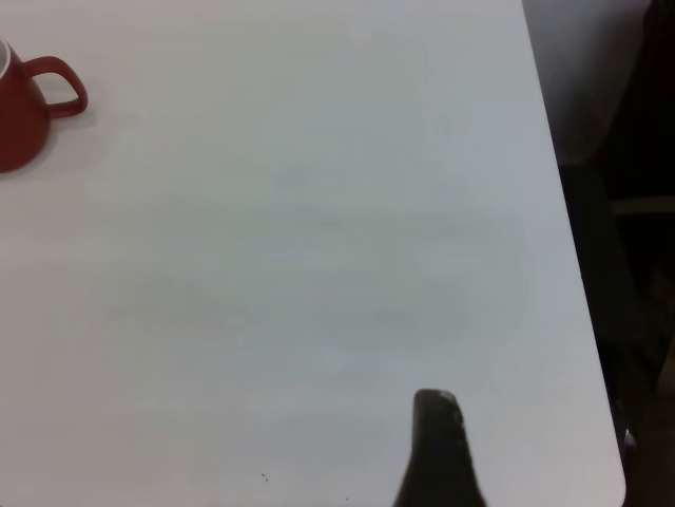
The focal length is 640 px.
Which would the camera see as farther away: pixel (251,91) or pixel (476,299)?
Pixel (251,91)
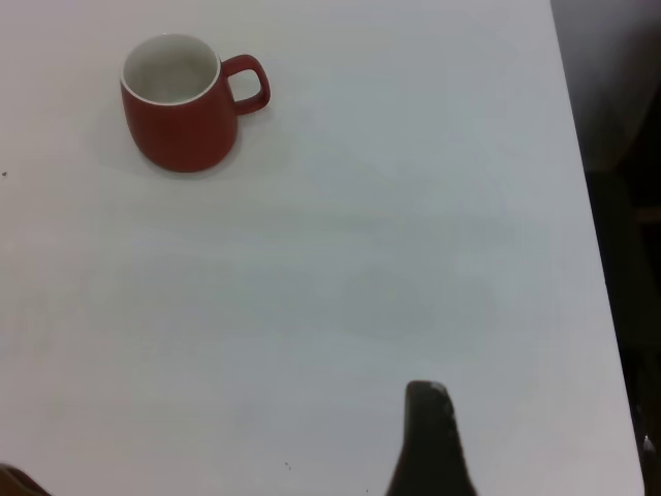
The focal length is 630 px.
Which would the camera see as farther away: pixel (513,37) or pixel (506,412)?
Pixel (513,37)
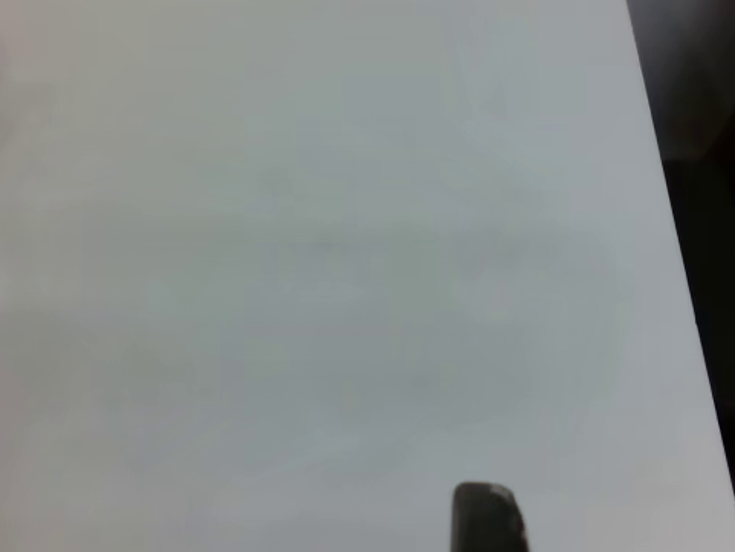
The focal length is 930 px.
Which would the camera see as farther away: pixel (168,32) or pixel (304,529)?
Pixel (168,32)
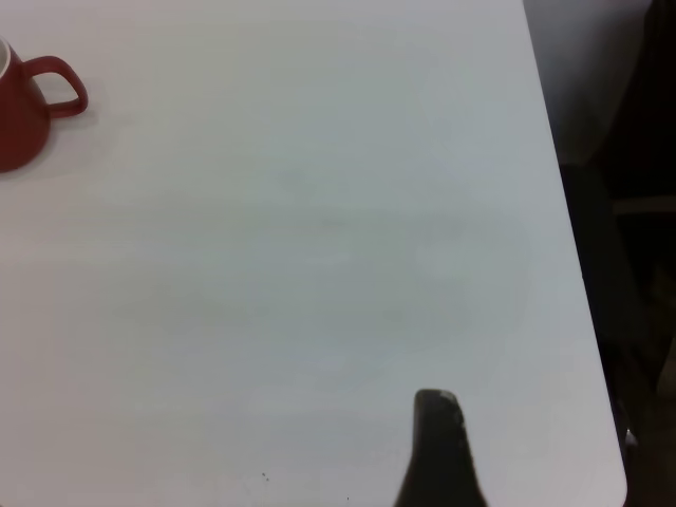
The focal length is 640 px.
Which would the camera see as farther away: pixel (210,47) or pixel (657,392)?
Pixel (657,392)
